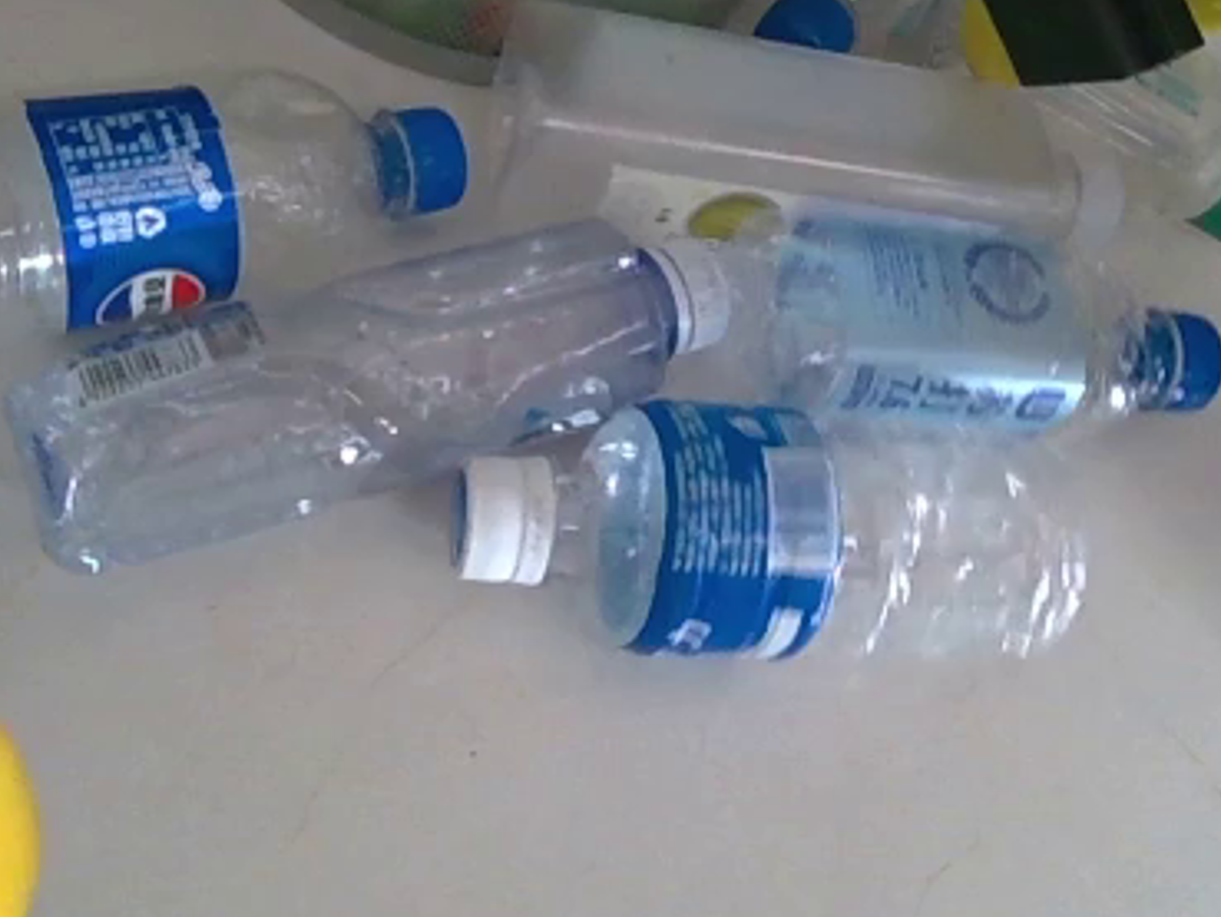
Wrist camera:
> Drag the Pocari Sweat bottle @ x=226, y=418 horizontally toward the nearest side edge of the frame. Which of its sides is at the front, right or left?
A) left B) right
A
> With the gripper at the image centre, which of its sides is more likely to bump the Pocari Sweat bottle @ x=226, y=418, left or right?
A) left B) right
A
